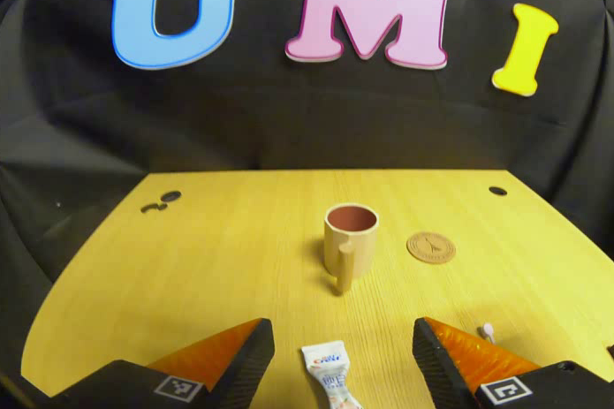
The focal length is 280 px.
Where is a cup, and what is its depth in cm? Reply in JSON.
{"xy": [351, 235], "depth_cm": 36.3}
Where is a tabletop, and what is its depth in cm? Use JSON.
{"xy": [206, 261], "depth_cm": 42.1}
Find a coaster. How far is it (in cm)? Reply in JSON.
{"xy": [430, 247], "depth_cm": 49.2}
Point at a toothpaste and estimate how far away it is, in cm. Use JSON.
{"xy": [336, 392], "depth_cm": 22.8}
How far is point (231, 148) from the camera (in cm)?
65.0
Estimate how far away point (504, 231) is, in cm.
55.0
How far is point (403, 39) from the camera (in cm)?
51.5
